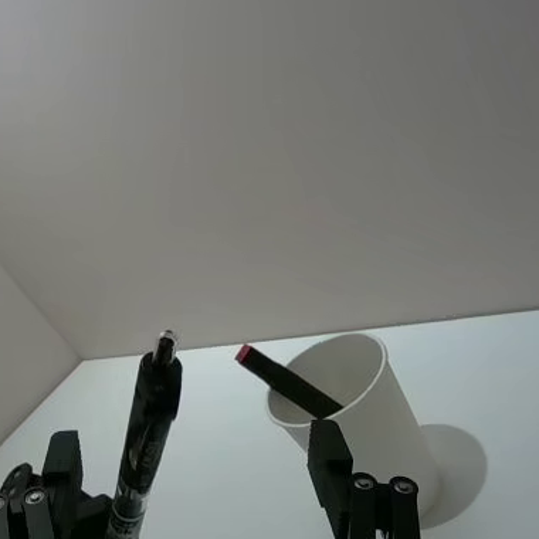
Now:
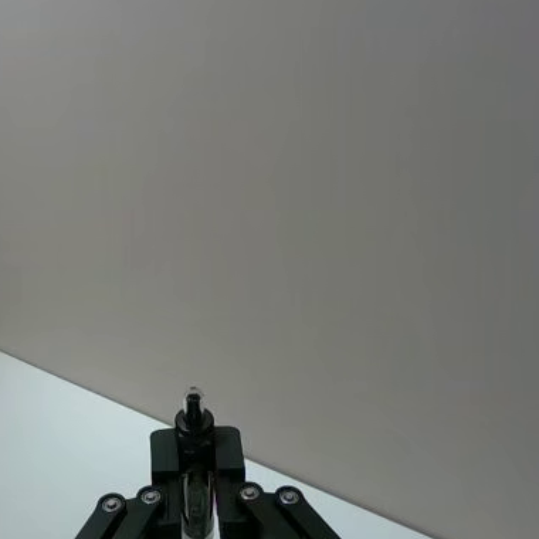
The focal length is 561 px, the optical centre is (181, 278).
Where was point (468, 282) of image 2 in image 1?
[411, 111]
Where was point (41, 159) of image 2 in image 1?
[88, 175]
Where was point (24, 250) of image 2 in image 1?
[96, 257]
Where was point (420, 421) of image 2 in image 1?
[428, 230]
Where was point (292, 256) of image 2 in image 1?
[294, 153]
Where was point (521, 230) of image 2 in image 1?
[425, 59]
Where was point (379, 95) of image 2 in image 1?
[303, 15]
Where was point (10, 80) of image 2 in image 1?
[46, 125]
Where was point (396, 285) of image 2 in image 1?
[369, 138]
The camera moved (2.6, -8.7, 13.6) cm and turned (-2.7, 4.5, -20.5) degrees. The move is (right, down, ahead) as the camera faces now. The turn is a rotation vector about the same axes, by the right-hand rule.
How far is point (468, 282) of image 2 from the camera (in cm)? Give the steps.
Same point in image 1: (411, 111)
Lens distortion: small
With the camera's turn undone = (411, 111) rotated by (2.7, -4.5, 20.5) degrees = (411, 170)
Parallax in y = 170 − 282 = -112 px
Pixels from centre = 170 − 278 = -108 px
Depth = (focal length × move down − pixels from centre × move ahead) / parallax = (561 × (-8.7) − (-108) × 13.6) / (-112) = (-4880.7 − (-1468.8)) / (-112) = -3411.9 / (-112) = 30.5 cm
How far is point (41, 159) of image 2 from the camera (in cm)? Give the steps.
Same point in image 1: (88, 175)
Lens distortion: small
With the camera's turn undone = (88, 175) rotated by (2.7, -4.5, 20.5) degrees = (90, 112)
Parallax in x = 90 − 41 = 49 px
Pixels from centre = 90 − 181 = -91 px
Depth = (focal length × move right − pixels from centre × move ahead) / parallax = (561 × 2.6 − (-91) × 13.6) / 49 = (1458.6 − (-1237.6)) / 49 = 2696.2 / 49 = 55.0 cm
